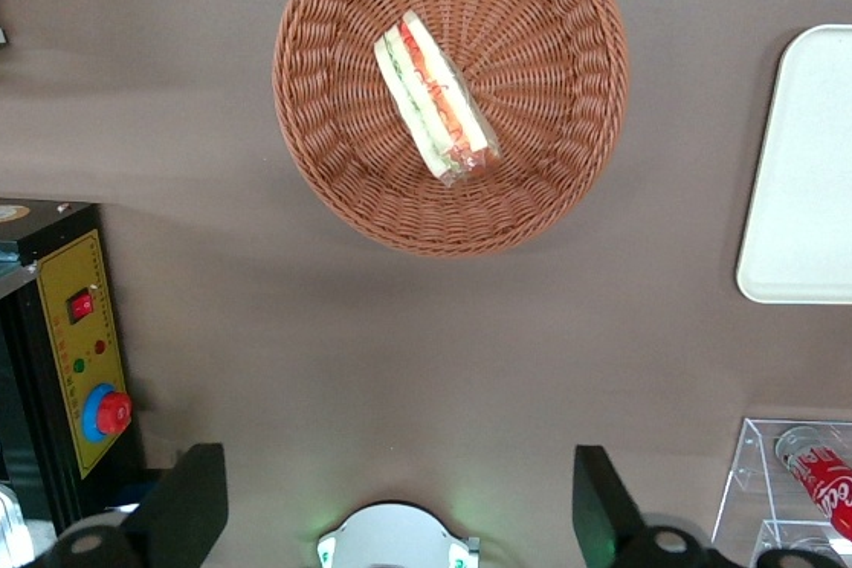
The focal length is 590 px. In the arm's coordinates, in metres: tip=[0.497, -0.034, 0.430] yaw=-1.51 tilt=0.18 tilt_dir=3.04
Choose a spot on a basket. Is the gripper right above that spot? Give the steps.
Basket: pixel (567, 150)
Spot straight below the gripper: (445, 166)
Gap right in the picture ≈ 0.109 m
Gap up in the picture ≈ 0.019 m
Picture right, in the arm's axes = (cos(yaw), sin(yaw)) = (cos(-1.51), sin(-1.51)) = (0.061, -0.998)
Picture up, in the arm's axes = (-sin(yaw), cos(yaw)) = (0.998, 0.061)
Move = gap right · picture right + gap up · picture up = 0.109 · (0.061, -0.998) + 0.019 · (0.998, 0.061) = (0.026, -0.108) m
Target = tip + move = (0.497, -0.034) + (0.026, -0.108) = (0.523, -0.142) m
Length of the move = √(0.026² + (-0.108)²) = 0.111 m
Lined up (within 0.02 m)? 0.111 ≥ 0.02, so no
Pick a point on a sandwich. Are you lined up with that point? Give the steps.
Sandwich: pixel (437, 98)
Spot straight below the gripper: (445, 166)
Gap right in the picture ≈ -0.004 m
Gap up in the picture ≈ 0.070 m
Picture right, in the arm's axes = (cos(yaw), sin(yaw)) = (cos(-1.51), sin(-1.51)) = (0.061, -0.998)
Picture up, in the arm's axes = (-sin(yaw), cos(yaw)) = (0.998, 0.061)
Move = gap right · picture right + gap up · picture up = -0.004 · (0.061, -0.998) + 0.070 · (0.998, 0.061) = (0.070, 0.008) m
Target = tip + move = (0.497, -0.034) + (0.070, 0.008) = (0.567, -0.026) m
Length of the move = √(0.070² + 0.008²) = 0.070 m
Lined up (within 0.02 m)? 0.070 ≥ 0.02, so no
